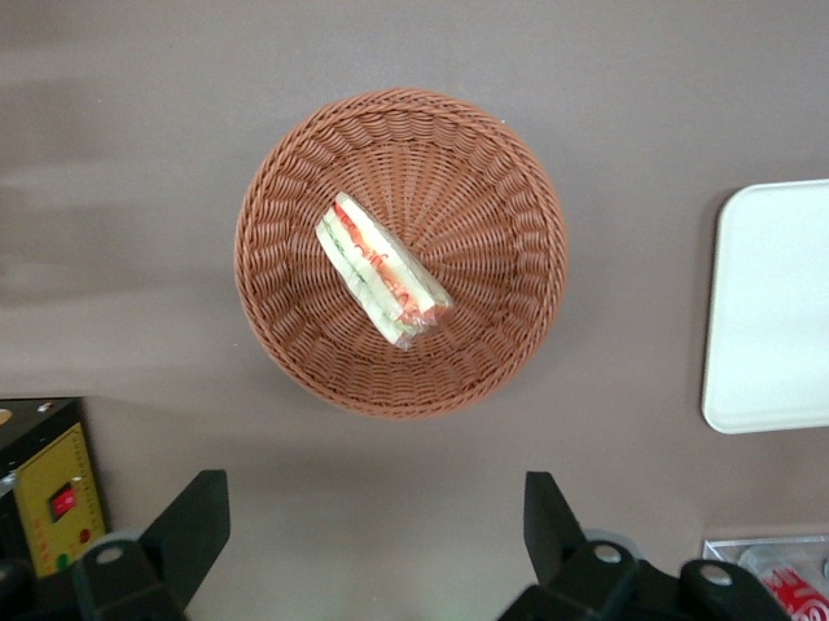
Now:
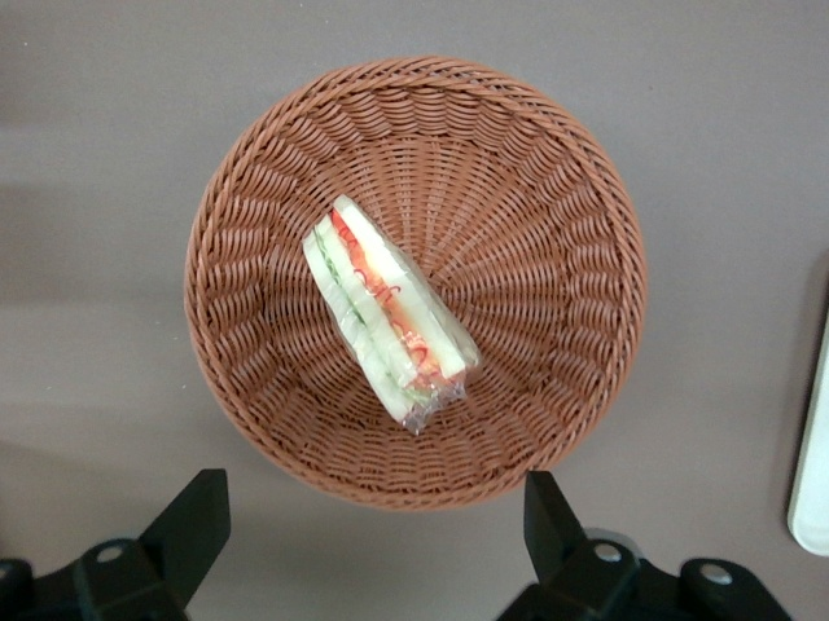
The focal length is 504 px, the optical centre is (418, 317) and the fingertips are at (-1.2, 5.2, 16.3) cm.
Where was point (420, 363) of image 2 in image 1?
[404, 304]
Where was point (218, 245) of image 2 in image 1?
[255, 236]
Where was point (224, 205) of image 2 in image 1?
[258, 207]
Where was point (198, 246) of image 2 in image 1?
[242, 238]
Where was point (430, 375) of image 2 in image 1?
[412, 311]
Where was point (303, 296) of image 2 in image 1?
[319, 269]
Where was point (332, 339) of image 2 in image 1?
[343, 299]
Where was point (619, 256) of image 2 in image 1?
[544, 219]
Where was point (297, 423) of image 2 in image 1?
[323, 362]
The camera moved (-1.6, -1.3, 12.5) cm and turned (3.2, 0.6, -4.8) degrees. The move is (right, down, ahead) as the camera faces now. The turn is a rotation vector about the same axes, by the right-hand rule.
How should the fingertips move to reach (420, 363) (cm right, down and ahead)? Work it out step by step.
In image 1: (404, 304)
Lens distortion: small
With the camera's turn undone = (404, 304) rotated by (-3.2, -0.6, 4.8) degrees = (399, 331)
Disparity in y = 331 − 363 = -32 px
Pixels from centre = 331 − 317 = 14 px
Depth = (focal length × move down − pixels from centre × move ahead) ÷ disparity = (504 × (-1.3) − 14 × 12.5) ÷ (-32) = (-655.2 − 175) ÷ (-32) = -830.2 ÷ (-32) = 25.9 cm
Right of the camera = (x − centre x) × depth ÷ focal length = (420 − 418) × 25.9 ÷ 504 = 0.1 cm
Down from the camera = (y − centre y) × depth ÷ focal length = (363 − 317) × 25.9 ÷ 504 = 2.4 cm
Offset = (right, down, depth) − fingertips = (0.1, 2.4, 25.9) − (-1.2, 5.2, 16.3) = (1.3, -2.8, 9.6) cm
Between the fingers? no
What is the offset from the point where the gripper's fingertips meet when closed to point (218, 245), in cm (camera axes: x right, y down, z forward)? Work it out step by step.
In image 1: (255, 236)
Lens distortion: small
With the camera's turn undone = (255, 236) rotated by (-3.2, -0.6, 4.8) degrees = (257, 251)
Disparity in x = 257 − 218 = 39 px
Pixels from centre = 257 − 418 = -161 px
Depth = (focal length × move right − pixels from centre × move ahead) ÷ disparity = (504 × (-1.6) − (-161) × 12.5) ÷ 39 = (-806.4 − (-2012.5)) ÷ 39 = 1206.1 ÷ 39 = 30.9 cm
Right of the camera = (x − centre x) × depth ÷ focal length = (218 − 418) × 30.9 ÷ 504 = -12.3 cm
Down from the camera = (y − centre y) × depth ÷ focal length = (245 − 317) × 30.9 ÷ 504 = -4.4 cm
Offset = (right, down, depth) − fingertips = (-12.3, -4.4, 30.9) − (-1.2, 5.2, 16.3) = (-11.1, -9.6, 14.6) cm
Between the fingers? no
